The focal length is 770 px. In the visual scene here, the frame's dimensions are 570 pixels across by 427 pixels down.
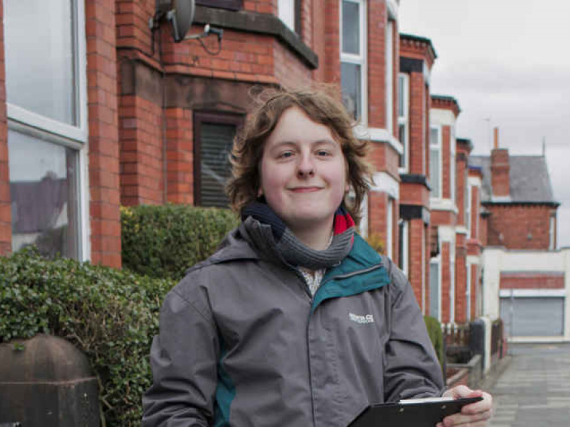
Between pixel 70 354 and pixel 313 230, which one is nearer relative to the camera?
pixel 313 230

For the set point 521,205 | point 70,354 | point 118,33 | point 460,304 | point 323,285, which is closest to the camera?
point 323,285

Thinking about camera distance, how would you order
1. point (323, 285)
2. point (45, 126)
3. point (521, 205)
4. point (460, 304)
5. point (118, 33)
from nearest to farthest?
point (323, 285), point (45, 126), point (118, 33), point (460, 304), point (521, 205)

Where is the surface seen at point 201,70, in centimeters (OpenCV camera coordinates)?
(-91, -156, 836)

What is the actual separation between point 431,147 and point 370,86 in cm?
1343

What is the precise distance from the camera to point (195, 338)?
197 centimetres

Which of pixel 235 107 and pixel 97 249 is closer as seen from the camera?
pixel 97 249

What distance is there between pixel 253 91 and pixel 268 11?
956 millimetres

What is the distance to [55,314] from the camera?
3.48m

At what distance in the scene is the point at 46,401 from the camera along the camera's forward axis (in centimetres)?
322

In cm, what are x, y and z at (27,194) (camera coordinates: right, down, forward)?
(-170, -13, 508)

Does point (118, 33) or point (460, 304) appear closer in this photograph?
point (118, 33)

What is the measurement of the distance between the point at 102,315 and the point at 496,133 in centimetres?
4903

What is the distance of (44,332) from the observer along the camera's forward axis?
3390 millimetres

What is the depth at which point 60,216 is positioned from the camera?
5.54m

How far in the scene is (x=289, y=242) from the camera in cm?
210

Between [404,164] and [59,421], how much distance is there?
1678 cm

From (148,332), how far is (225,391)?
1765mm

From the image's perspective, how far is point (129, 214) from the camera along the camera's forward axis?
678 centimetres

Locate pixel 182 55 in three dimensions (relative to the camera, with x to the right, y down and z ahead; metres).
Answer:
(-1.10, -1.69, 8.24)

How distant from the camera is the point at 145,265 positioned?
674 centimetres

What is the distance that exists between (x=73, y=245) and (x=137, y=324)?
7.44 feet

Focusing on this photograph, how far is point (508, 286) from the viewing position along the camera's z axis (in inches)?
1821
